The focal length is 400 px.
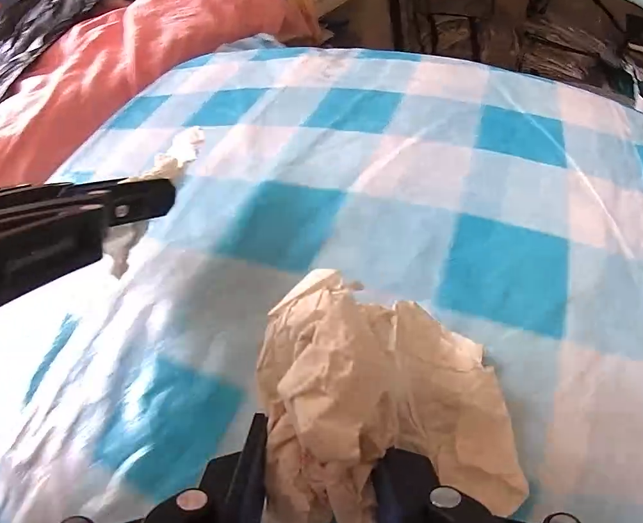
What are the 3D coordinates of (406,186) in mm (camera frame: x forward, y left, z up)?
(195, -43, 39)

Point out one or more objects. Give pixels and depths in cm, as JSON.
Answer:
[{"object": "table", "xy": [511, 169], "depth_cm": 19.2}, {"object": "large crumpled beige paper wad", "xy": [383, 374], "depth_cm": 9.1}]

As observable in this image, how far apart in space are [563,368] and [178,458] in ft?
0.481

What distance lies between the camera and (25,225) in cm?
9.0

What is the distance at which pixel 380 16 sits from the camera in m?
0.976

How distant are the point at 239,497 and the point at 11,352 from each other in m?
0.200

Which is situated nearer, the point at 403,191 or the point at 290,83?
the point at 403,191

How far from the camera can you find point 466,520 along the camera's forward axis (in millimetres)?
59

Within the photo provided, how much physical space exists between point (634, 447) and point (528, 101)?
228 mm

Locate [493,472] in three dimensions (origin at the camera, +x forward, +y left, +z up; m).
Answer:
(0.097, -0.052, -0.060)

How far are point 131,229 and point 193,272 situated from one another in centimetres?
3.9

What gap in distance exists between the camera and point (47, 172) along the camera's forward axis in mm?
309

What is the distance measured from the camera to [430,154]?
21.0cm

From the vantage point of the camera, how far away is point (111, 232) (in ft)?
0.494

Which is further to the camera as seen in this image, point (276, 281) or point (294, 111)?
point (294, 111)

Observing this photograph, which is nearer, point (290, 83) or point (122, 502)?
point (122, 502)

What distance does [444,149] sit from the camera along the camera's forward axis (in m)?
0.210

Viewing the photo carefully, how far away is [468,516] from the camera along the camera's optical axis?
6.0 centimetres
